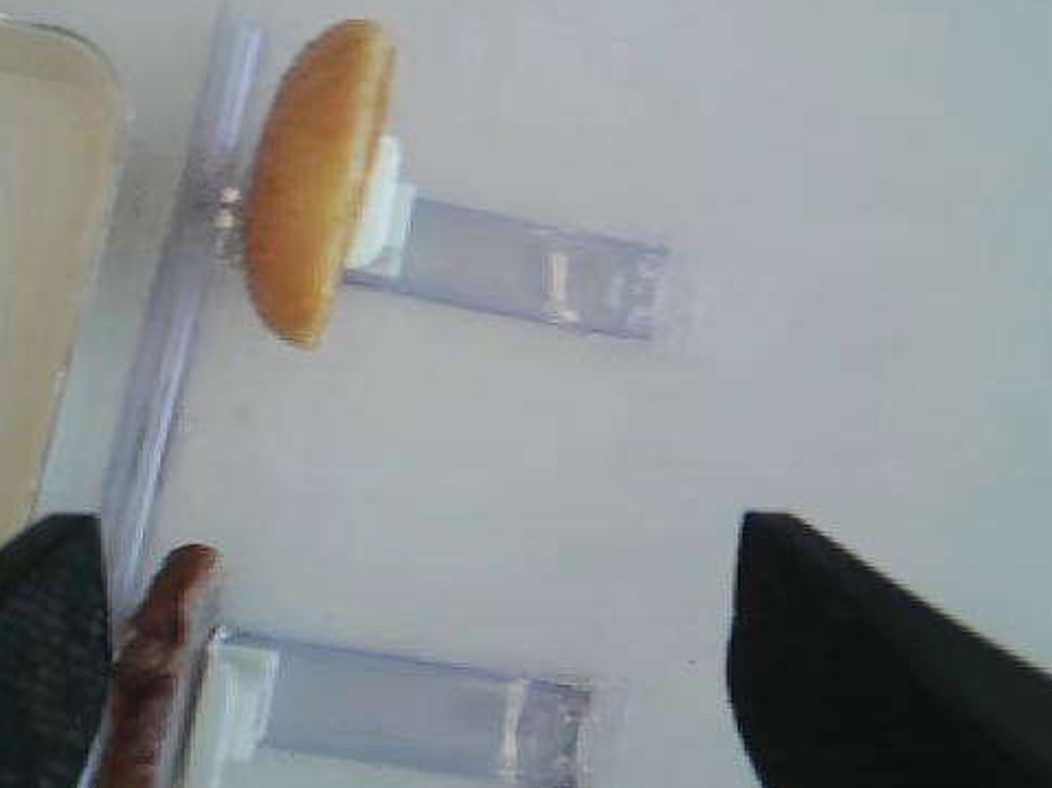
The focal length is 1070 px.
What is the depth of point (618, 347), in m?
0.362
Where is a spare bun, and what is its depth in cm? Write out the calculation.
Position in the image: (310, 176)
Edge pixels: (273, 333), (352, 20)
Apparent span = √((352 - 273)² + (333 - 20)²) = 323 px
Actual span ≈ 8.6 cm
Depth = focal length · actual span / apparent span = 1070 · 8.6 / 323 = 28.5 cm
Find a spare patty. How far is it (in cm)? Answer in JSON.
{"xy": [148, 749], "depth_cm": 25.0}
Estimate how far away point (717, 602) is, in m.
0.359
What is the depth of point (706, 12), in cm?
37.2
